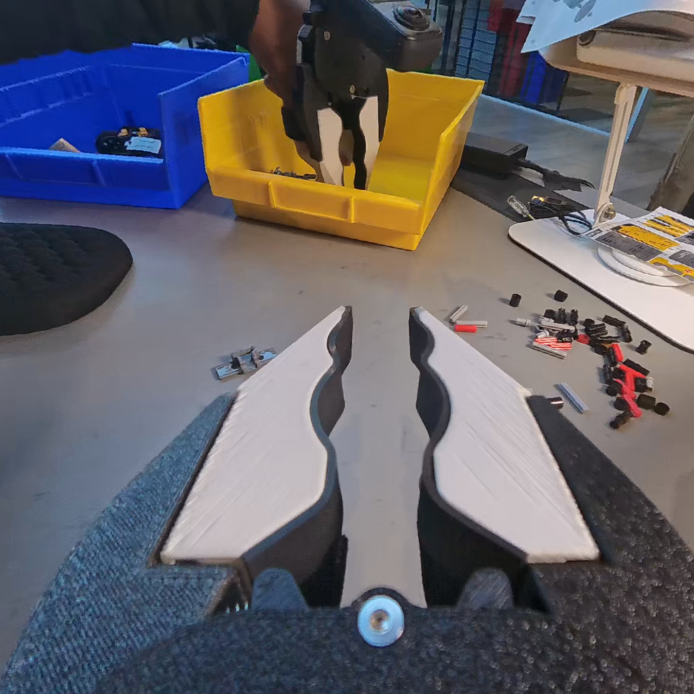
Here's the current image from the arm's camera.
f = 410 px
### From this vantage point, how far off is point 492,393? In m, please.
0.093m.

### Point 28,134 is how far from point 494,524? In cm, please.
62.0cm.

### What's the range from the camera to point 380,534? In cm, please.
18.3cm.

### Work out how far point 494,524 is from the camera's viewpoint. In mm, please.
65mm.

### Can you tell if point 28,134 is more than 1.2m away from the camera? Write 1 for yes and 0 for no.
0

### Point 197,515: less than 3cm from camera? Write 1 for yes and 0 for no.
0

